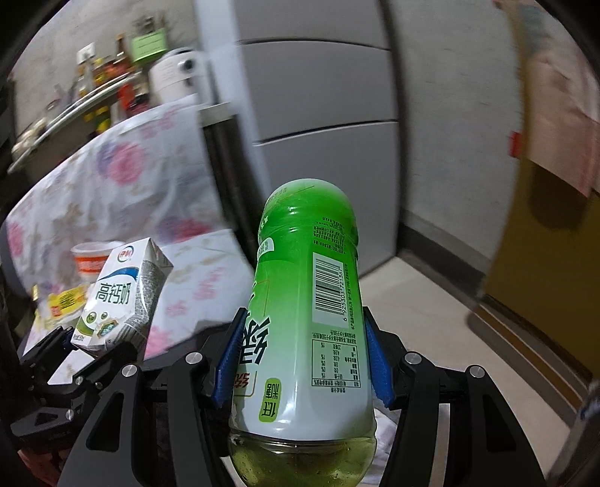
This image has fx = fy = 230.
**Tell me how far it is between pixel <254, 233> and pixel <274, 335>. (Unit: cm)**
73.7

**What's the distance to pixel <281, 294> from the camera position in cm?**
9.6

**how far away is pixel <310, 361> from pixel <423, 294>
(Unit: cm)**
89.0

